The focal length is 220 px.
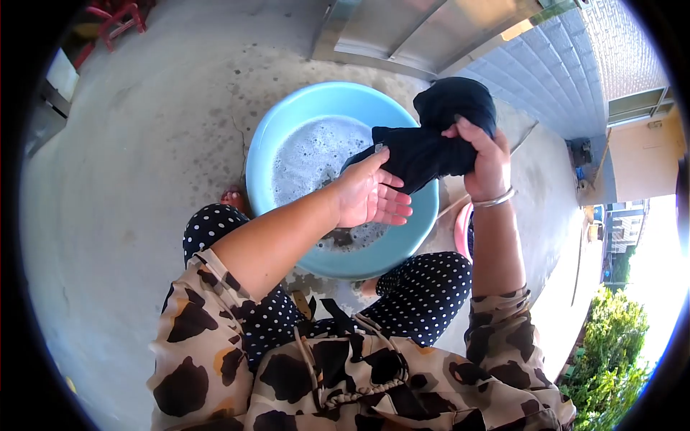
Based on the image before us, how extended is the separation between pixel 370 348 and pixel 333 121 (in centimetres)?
69.4

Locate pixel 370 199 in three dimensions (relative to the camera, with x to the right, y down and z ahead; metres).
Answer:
(0.019, -0.014, 0.314)

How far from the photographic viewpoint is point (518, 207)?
3.617 feet

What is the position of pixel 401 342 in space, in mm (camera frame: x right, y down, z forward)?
(47, 145, 207)

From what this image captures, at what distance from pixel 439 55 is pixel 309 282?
1152mm

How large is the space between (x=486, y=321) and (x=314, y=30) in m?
1.072

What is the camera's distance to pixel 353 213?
0.289 meters

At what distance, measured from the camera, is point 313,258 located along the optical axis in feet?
2.079

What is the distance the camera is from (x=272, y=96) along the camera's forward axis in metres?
0.689

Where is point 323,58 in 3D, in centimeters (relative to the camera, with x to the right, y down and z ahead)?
(-13.9, -62.3, 75.2)

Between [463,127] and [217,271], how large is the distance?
0.295 meters

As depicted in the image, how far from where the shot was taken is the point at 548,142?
1.560 meters

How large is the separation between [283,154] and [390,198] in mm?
434

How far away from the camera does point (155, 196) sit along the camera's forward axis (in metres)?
0.485

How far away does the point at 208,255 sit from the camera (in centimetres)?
18.1

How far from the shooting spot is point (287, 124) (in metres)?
0.576

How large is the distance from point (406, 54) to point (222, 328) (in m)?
1.127

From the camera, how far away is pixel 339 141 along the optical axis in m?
0.722
